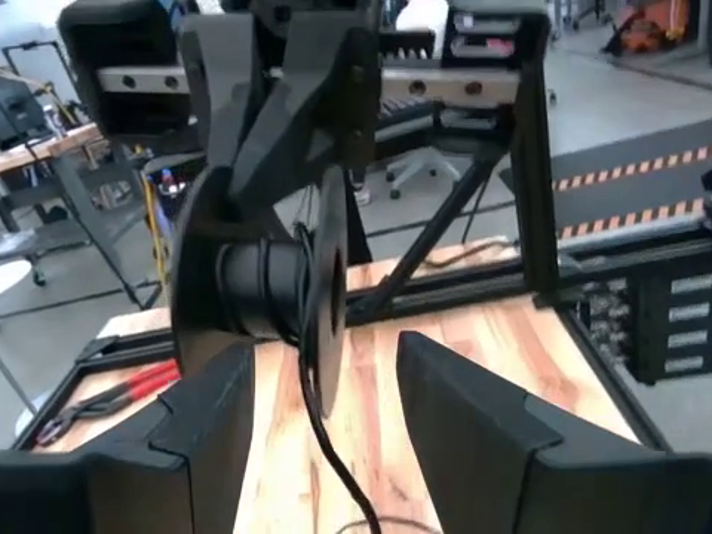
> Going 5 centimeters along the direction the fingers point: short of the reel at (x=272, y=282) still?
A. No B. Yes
A
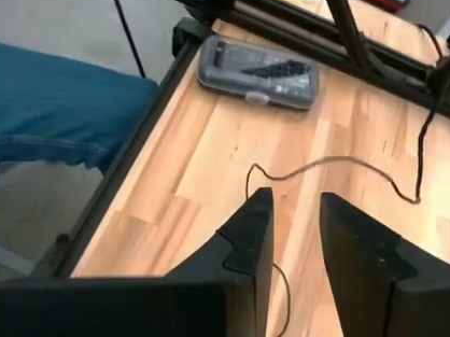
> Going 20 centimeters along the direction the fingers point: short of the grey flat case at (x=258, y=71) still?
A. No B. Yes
B
